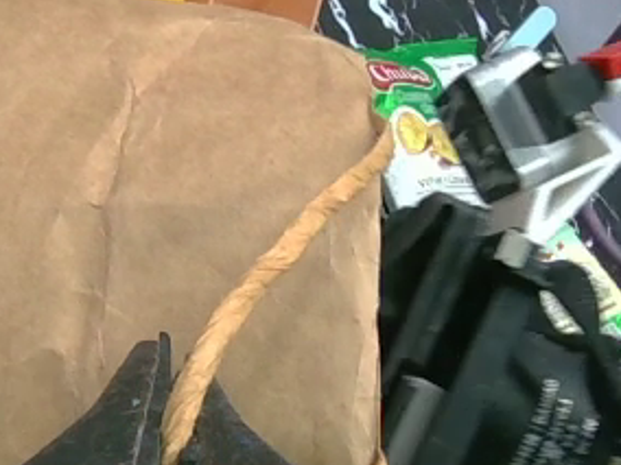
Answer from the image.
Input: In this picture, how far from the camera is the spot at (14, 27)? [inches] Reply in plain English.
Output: The camera is separated from the spot at (14, 27) by 7in.
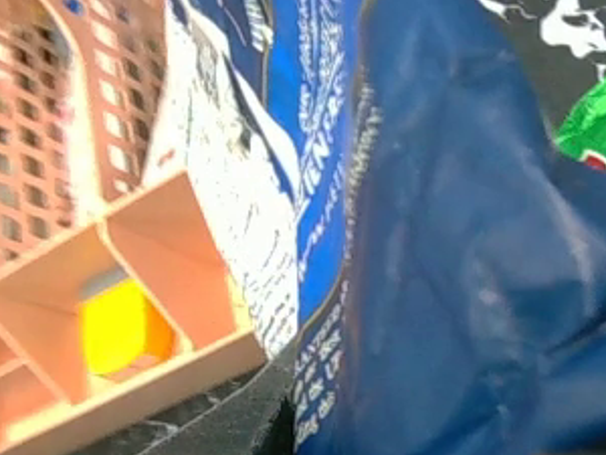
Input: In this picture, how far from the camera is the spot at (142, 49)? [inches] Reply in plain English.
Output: The camera is separated from the spot at (142, 49) by 18in.
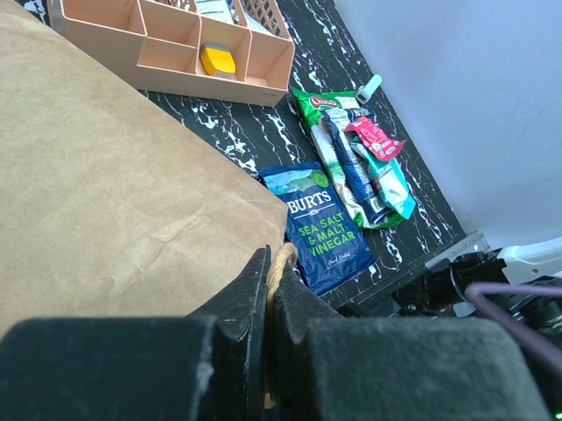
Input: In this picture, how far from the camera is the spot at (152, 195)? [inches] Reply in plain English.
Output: The camera is separated from the spot at (152, 195) by 8in.
